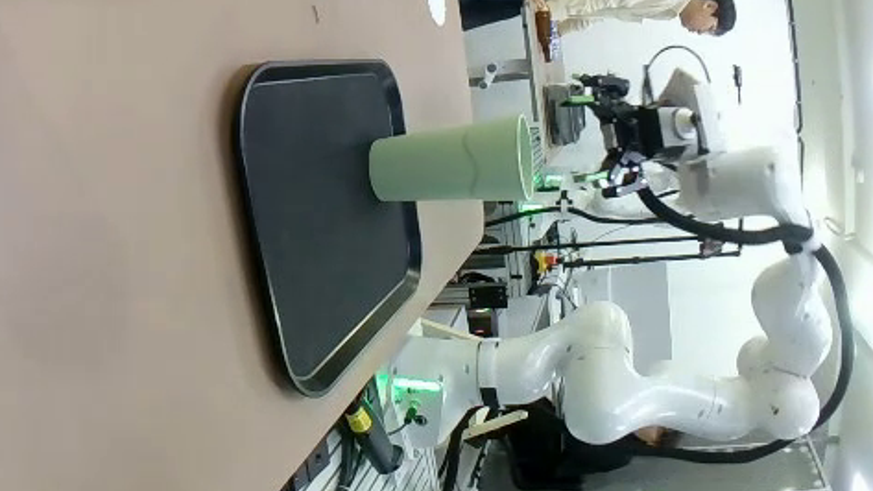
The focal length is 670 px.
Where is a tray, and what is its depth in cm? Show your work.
Position in the image: (323, 216)
Edge pixels: (308, 64), (352, 359)
Apparent size = sqrt((352 - 308)^2 + (359 - 64)^2) = 298 px
Physical size: about 26.3 cm
Depth = focal length * physical size / apparent size = 670 * 26.3 / 298 = 59.1 cm
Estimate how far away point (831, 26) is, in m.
3.199
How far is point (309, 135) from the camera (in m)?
0.547
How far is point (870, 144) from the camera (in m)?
3.119
